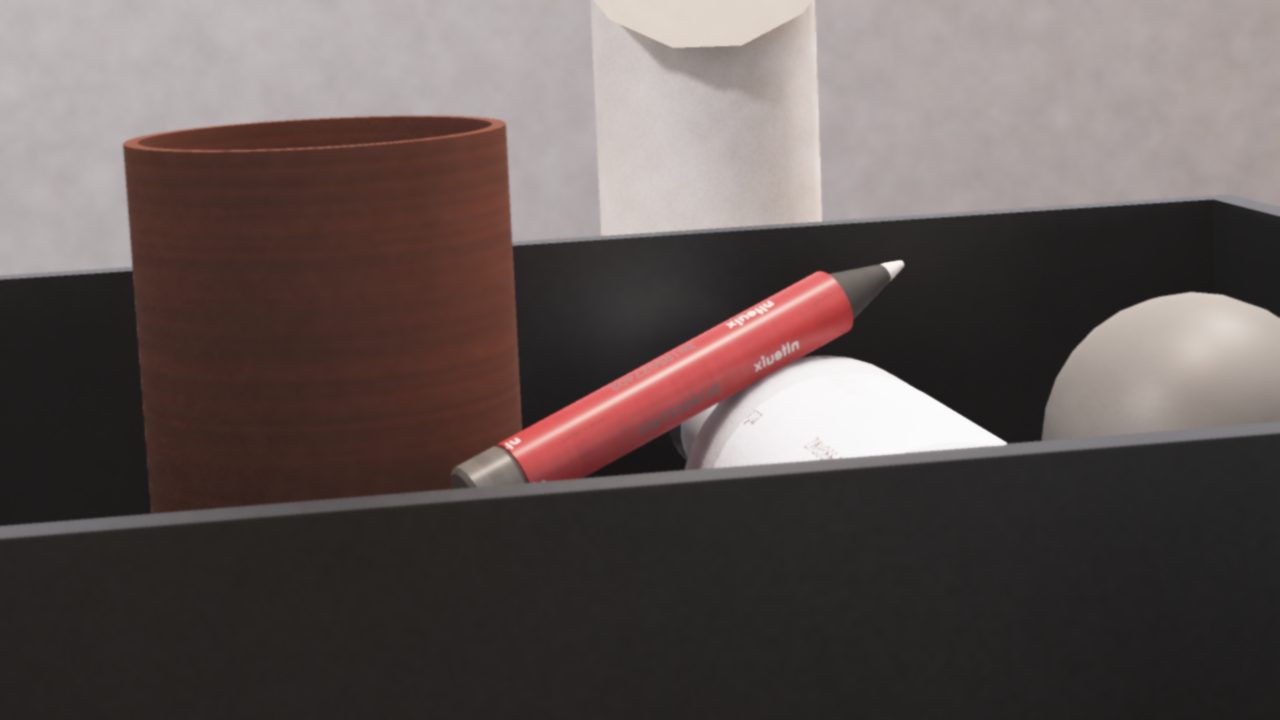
What's the distance to the mug at pixel (321, 306) from the camera position, in centimetres? Digits only.

53.4

Estimate the true distance between the spot at pixel (392, 578) and the marker at pixel (680, 382). Report lengths in centimetres. Digits only.

16.6

How far from the camera would you say the marker at pixel (680, 382) is, in centimetres? Digits only.

54.3

what is distance of the spot at pixel (431, 617) to the camera
Report lengths in centimetres. Digits only.

38.8

What's the distance to the spot at pixel (1137, 614) from the camera position, in centimetres? Digits only.

40.8

quick q: the spot at pixel (392, 578) under 30 centimeters from the cam? (Y/N)

N

Please estimate how far the spot at pixel (1137, 614) lies from the mug at pixel (321, 306). Report lengths in centimetres. Digits only.

19.6

Which is farther away in this picture, the spot at pixel (753, 336) or the spot at pixel (1105, 464)?

spot at pixel (753, 336)

